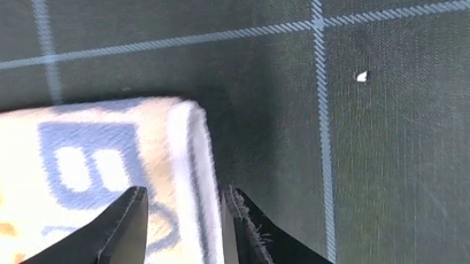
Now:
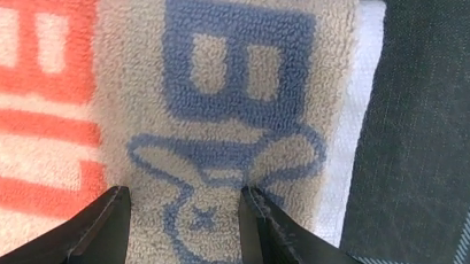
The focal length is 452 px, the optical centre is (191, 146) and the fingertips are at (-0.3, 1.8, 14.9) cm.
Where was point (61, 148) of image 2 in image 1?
out of view
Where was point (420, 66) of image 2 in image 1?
[251, 139]
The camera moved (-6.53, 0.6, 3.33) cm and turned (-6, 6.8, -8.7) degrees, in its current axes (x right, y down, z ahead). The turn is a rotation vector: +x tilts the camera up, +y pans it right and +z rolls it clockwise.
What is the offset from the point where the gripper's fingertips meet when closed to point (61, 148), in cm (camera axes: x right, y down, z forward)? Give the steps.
Match in image 1: out of view, so can't triangulate
Estimated depth ≈ 14.5 cm
Right of the camera = (x − centre x) × depth ÷ focal length = (61 − 191) × 14.5 ÷ 452 = -4.2 cm
Down from the camera = (y − centre y) × depth ÷ focal length = (148 − 146) × 14.5 ÷ 452 = 0.1 cm
Offset = (right, down, depth) − fingertips = (-4.2, 0.1, 14.5) − (-0.3, 1.8, 14.9) = (-3.9, -1.7, -0.4) cm
Is that point where the fingertips would close? maybe
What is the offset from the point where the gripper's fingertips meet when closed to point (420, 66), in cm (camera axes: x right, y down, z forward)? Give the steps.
Match in image 1: (251, 139)
Lens distortion: small
With the camera's turn undone = (251, 139) rotated by (6, -6.8, 8.7) degrees = (201, 97)
Parallax in x = 201 − 420 = -219 px
Pixels from centre = 201 − 191 = 10 px
Depth = (focal length × move right − pixels from centre × move ahead) ÷ parallax = (452 × (-6.53) − 10 × 3.33) ÷ (-219) = (-2951.56 − 33.3) ÷ (-219) = -2984.86 ÷ (-219) = 13.6 cm
Right of the camera = (x − centre x) × depth ÷ focal length = (420 − 191) × 13.6 ÷ 452 = 6.9 cm
Down from the camera = (y − centre y) × depth ÷ focal length = (66 − 146) × 13.6 ÷ 452 = -2.4 cm
Offset = (right, down, depth) − fingertips = (6.9, -2.4, 13.6) − (-0.3, 1.8, 14.9) = (7.2, -4.2, -1.3) cm
Is that point where the fingertips would close? no
